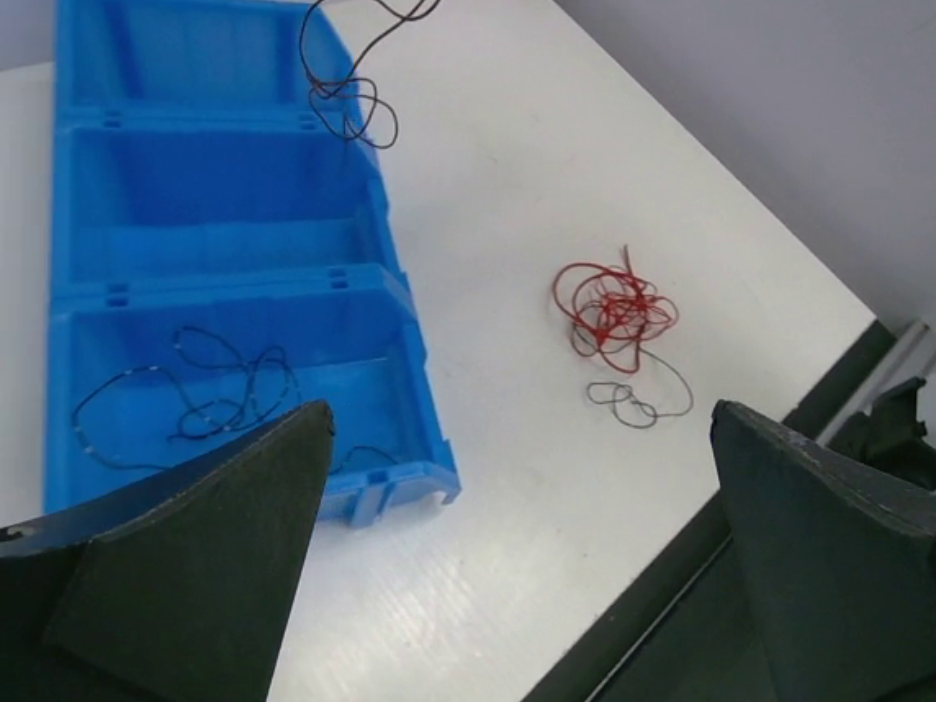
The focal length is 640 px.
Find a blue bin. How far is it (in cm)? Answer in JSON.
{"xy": [213, 208], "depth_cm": 54.6}
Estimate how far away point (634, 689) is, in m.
0.478
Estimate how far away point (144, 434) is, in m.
0.459
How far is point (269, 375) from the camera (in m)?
0.507
